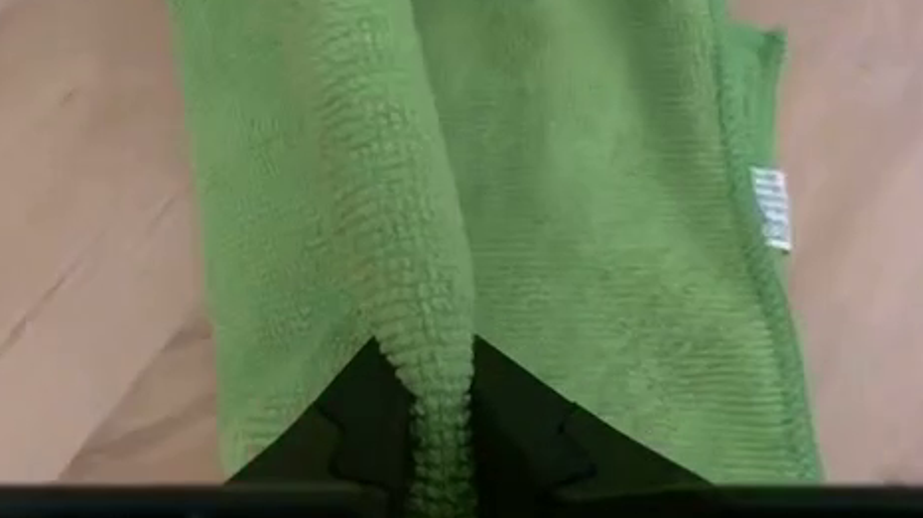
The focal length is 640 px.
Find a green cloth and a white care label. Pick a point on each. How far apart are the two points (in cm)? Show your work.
Green cloth: at (479, 88), depth ≈ 16.4 cm
White care label: at (769, 177), depth ≈ 16.5 cm
Offset across the image ≈ 7.8 cm
Depth offset = 16.5 − 16.4 = 0.1 cm
Total distance = √(offset across the image² + depth offset²) = √(7.8² + 0.1²) = 7.8 cm
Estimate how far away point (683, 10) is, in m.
0.17
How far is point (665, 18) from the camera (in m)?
0.17
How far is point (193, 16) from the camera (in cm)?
16.7
